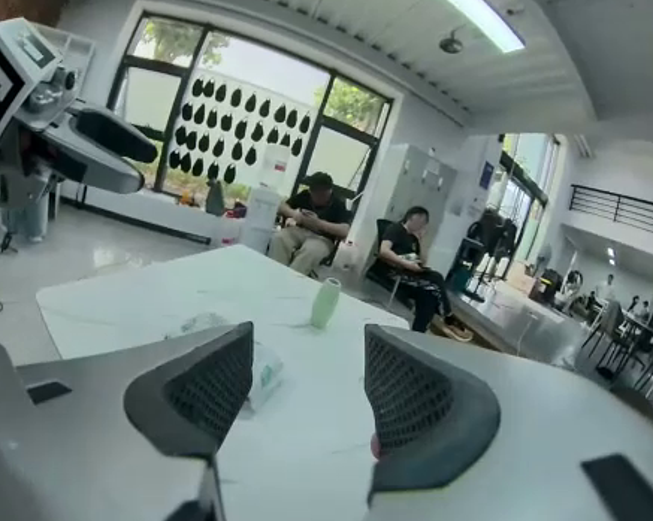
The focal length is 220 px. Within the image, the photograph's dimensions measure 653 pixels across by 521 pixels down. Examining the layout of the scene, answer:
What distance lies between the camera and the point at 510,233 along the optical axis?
144.76 inches

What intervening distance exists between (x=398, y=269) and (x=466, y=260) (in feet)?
8.358

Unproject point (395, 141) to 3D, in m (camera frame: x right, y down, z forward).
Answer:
(0.937, -1.544, 2.632)

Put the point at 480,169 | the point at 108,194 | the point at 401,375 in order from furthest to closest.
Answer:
the point at 480,169
the point at 108,194
the point at 401,375

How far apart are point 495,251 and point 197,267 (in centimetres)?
459.8

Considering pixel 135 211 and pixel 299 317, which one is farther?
pixel 135 211

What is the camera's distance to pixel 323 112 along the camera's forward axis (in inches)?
98.00

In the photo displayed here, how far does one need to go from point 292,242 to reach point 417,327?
133.5 cm

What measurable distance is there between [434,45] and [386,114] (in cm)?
120.0

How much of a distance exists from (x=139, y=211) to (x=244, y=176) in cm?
133.1

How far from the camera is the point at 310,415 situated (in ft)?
1.157

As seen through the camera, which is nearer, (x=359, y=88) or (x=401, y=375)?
(x=401, y=375)

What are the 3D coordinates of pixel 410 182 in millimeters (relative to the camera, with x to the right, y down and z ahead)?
(998, -884, 2453)

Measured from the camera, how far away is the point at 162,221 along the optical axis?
7.149ft

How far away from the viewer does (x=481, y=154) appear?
124.34 inches

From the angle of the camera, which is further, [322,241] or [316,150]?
[316,150]

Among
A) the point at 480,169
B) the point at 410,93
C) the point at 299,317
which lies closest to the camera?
the point at 299,317

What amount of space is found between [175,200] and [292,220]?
1.455 m

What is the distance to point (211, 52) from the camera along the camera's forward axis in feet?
5.766

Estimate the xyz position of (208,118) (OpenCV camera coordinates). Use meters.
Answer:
(-1.408, -1.643, 2.103)

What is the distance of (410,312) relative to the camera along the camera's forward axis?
8.337ft

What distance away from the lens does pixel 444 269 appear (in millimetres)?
3123

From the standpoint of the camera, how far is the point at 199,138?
7.126ft
